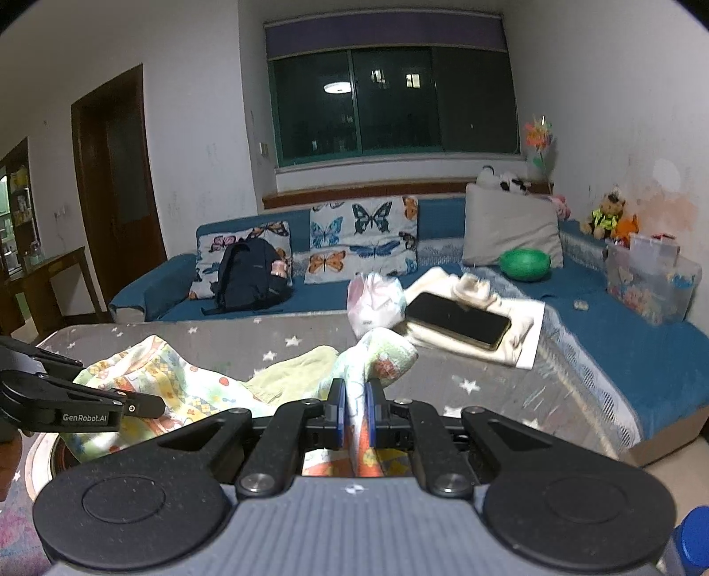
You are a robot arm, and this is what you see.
(1) Point <477, 50> is it farther from camera than point <405, 492>?
Solution: yes
(2) Looking at this photo, what's the depth of point <453, 81>? Answer in a sentence.
Solution: I'd say 221 cm.
(3) Which is the more distant of point <346, 149> and point <437, 241>? Answer in a sentence.
Solution: It would be point <346, 149>.
